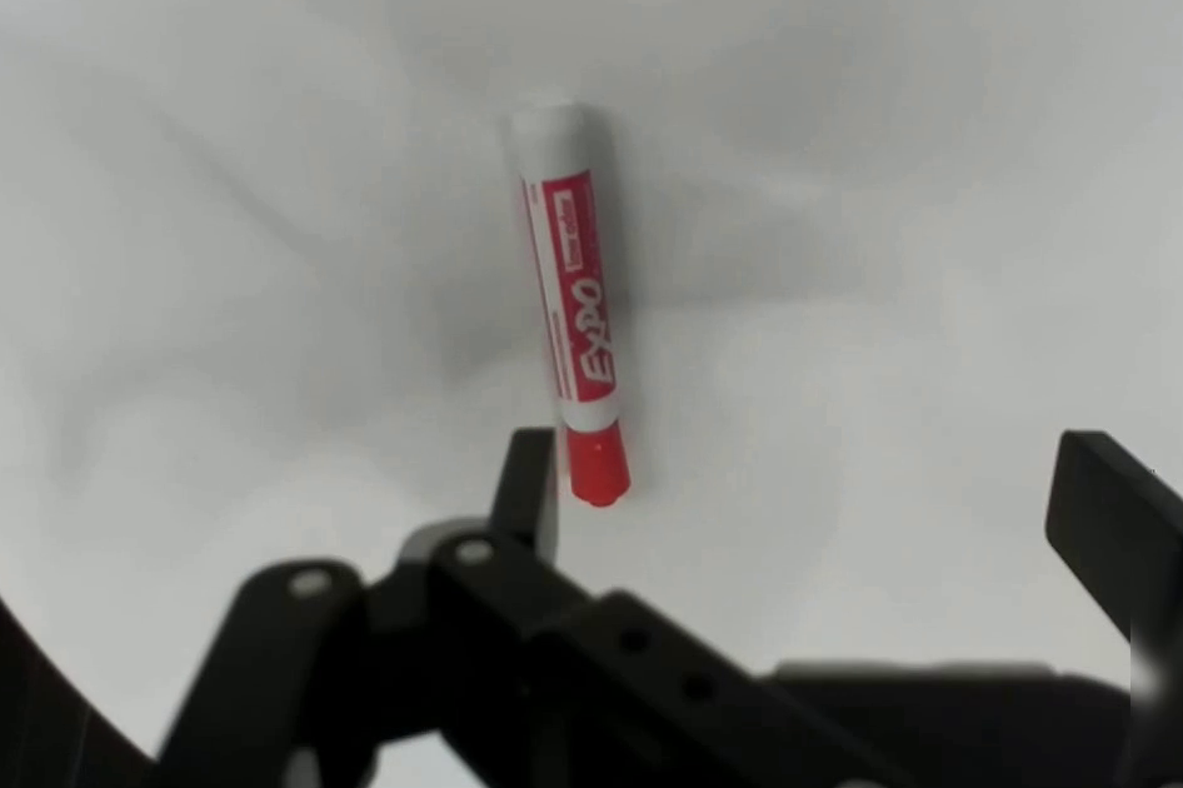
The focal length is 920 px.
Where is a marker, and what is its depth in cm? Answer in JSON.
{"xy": [547, 126], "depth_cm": 24.6}
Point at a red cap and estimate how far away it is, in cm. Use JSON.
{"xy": [597, 454], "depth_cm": 27.8}
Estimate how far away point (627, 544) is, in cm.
31.6
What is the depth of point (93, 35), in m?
0.235
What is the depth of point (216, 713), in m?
0.087
